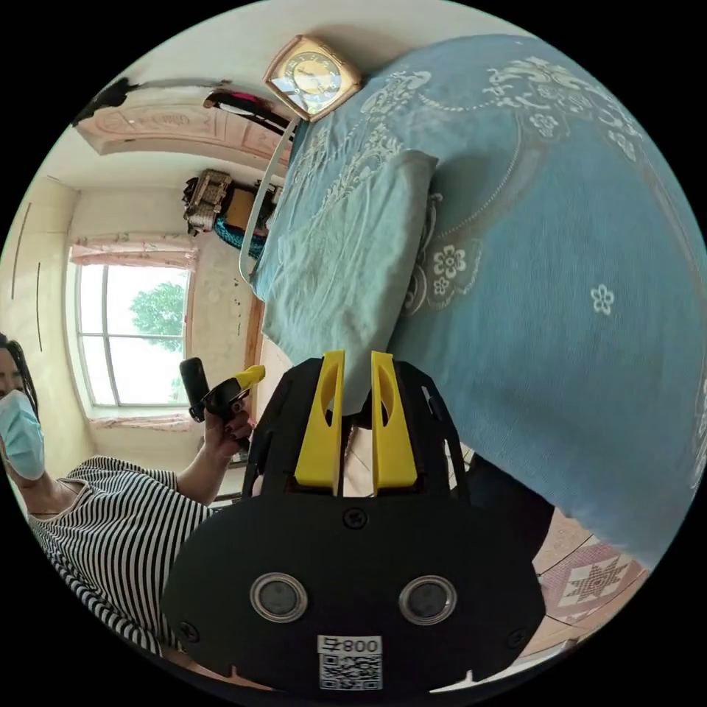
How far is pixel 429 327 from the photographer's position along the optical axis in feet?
0.681

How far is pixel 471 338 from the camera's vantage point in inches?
6.77

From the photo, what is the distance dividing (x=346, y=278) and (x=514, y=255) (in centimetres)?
20.7

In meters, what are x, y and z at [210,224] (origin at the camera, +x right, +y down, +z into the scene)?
(-1.470, -1.395, 1.565)

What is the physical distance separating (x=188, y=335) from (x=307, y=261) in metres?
3.057

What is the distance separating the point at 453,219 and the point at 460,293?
3.55 inches

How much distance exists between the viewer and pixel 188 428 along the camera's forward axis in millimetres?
2800

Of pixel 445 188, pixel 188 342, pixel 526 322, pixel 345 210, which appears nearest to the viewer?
pixel 526 322

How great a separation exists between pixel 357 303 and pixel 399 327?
2.38 inches

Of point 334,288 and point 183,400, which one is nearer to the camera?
point 334,288

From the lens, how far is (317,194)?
44.5cm

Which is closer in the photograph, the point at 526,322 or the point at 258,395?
the point at 526,322

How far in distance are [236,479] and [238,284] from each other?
3184 mm

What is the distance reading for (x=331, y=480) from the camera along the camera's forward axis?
2.33 inches

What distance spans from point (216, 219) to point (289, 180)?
1.602m

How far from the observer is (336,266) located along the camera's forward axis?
0.294 m

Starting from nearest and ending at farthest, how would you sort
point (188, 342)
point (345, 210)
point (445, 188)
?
1. point (445, 188)
2. point (345, 210)
3. point (188, 342)

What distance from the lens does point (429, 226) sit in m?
0.205

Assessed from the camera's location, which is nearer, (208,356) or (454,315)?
(454,315)

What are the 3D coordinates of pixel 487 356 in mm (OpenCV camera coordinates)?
(119, -3, 160)

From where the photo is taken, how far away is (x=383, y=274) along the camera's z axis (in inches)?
8.64

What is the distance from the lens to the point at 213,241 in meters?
2.102

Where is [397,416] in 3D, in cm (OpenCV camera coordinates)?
(1.8, 2.3, 8.0)
